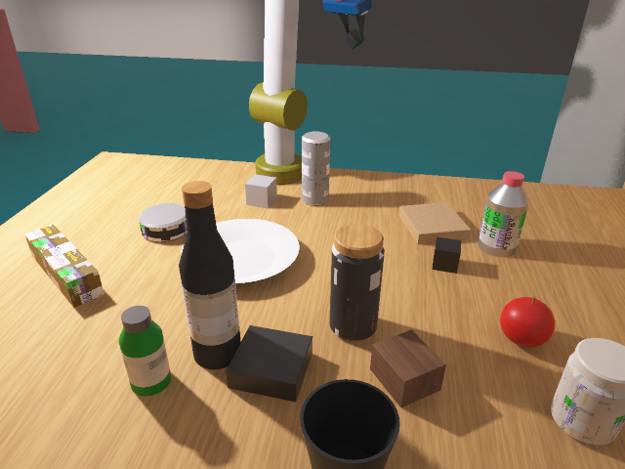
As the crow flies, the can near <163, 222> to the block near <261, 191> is 194 mm.
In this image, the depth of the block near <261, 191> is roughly 932 mm.
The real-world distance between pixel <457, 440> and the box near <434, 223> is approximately 420 mm.
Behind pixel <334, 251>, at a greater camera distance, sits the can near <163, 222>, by 238 mm.
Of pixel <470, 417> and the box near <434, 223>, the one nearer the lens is pixel <470, 417>.
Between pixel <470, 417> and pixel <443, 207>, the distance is 451 mm.
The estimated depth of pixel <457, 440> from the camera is 519 mm.
